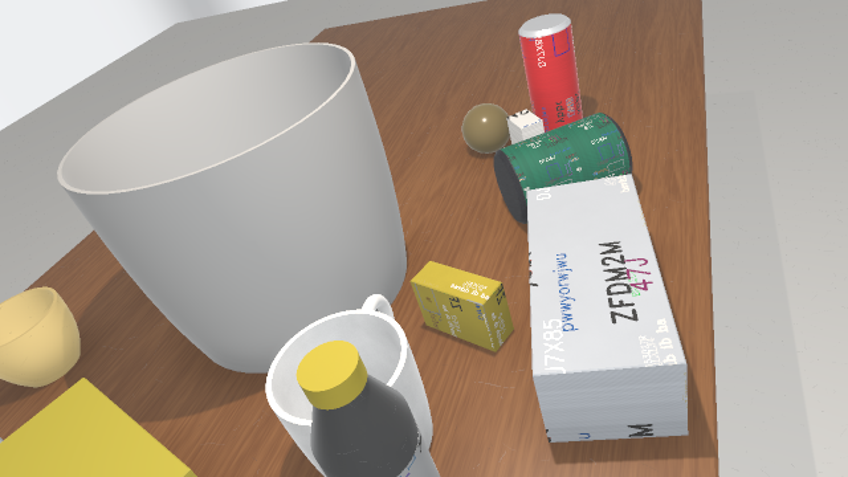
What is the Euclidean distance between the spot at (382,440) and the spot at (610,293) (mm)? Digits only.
181
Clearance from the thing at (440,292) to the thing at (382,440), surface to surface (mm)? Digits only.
118
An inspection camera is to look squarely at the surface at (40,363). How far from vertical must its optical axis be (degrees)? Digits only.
77
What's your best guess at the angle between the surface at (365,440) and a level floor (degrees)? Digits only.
67
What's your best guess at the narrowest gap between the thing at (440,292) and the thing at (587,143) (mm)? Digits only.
104
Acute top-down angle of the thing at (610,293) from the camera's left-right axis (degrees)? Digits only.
83
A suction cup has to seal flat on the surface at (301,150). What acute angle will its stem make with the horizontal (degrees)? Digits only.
0
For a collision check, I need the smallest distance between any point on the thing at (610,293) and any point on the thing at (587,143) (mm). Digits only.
22
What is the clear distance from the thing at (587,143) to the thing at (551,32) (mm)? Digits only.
54
